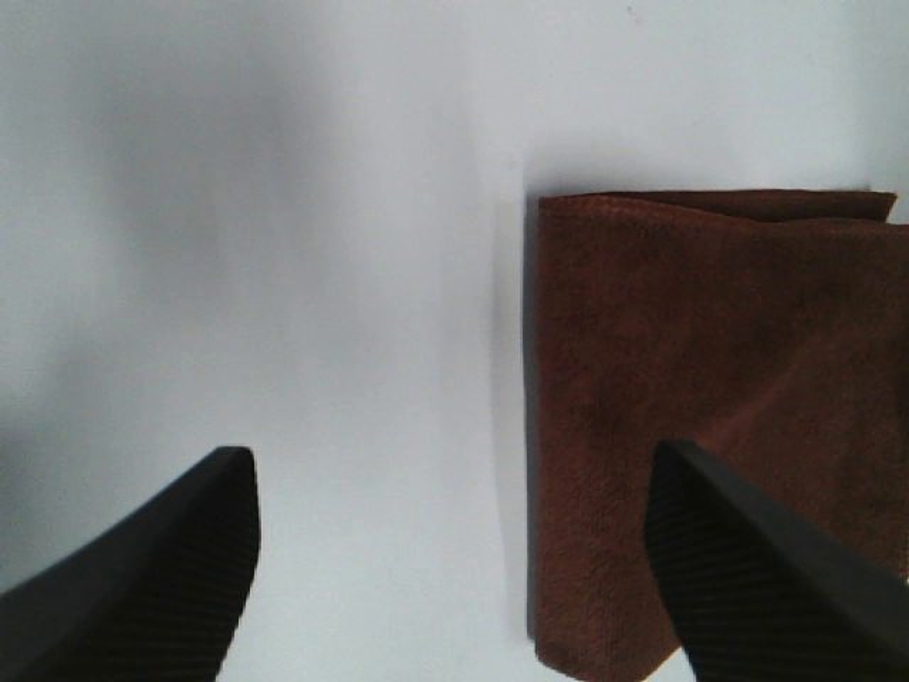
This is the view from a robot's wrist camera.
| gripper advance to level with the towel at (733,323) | 5.1 inches |
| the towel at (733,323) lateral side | right |
